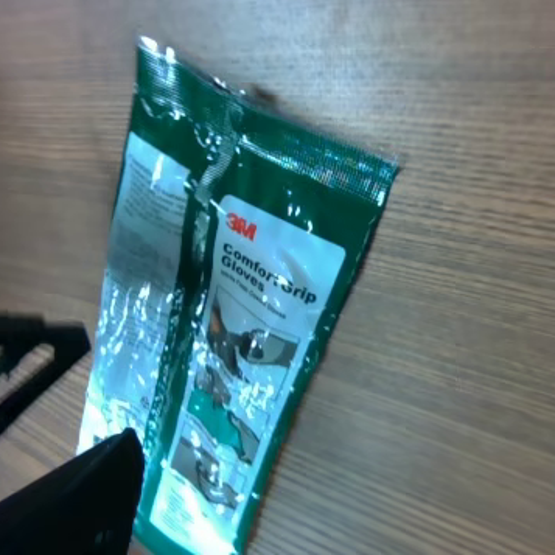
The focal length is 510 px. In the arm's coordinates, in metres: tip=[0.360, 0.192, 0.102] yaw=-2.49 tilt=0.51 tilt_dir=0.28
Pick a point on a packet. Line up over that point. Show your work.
Packet: pixel (232, 321)
Going straight down, the gripper lands at: (488, 301)
Error right in the image ~ -0.126 m
Error up in the image ~ -0.030 m
Image right, in the arm's axes = (cos(yaw), sin(yaw)) = (cos(-2.49), sin(-2.49)) = (-0.795, -0.606)
Image up, in the arm's axes = (-sin(yaw), cos(yaw)) = (0.606, -0.795)
Move = error right * image right + error up * image up = -0.126 * (-0.795, -0.606) + (-0.030) * (0.606, -0.795) = (0.082, 0.100) m
Target = tip + move = (0.360, 0.192) + (0.082, 0.100) = (0.442, 0.292) m
Distance to move = sqrt(0.082**2 + 0.100**2) = 0.129 m
Lined up already (within 0.02 m)? 0.129 >= 0.02, so no
